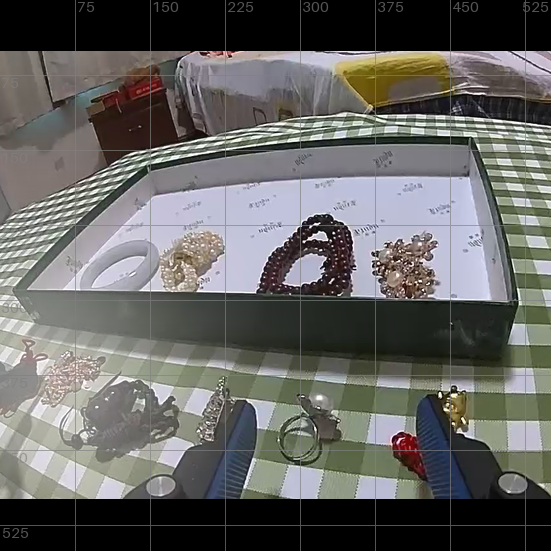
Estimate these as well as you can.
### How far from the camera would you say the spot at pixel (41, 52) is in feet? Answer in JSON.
{"estimate_ft": 5.8}

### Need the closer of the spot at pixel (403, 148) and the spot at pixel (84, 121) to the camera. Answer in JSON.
{"estimate": "spot at pixel (403, 148)"}

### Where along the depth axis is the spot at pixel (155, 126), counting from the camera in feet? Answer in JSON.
{"estimate_ft": 6.8}

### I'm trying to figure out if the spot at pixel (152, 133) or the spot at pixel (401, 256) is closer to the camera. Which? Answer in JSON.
{"estimate": "spot at pixel (401, 256)"}

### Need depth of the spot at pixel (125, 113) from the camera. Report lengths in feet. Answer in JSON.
{"estimate_ft": 6.5}

